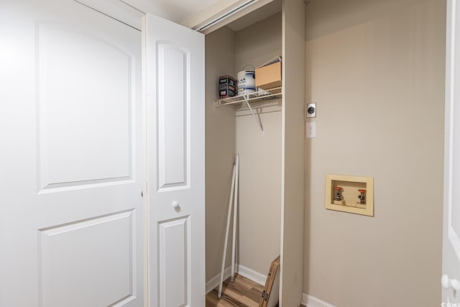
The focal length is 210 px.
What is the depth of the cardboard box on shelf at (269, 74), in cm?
163.6
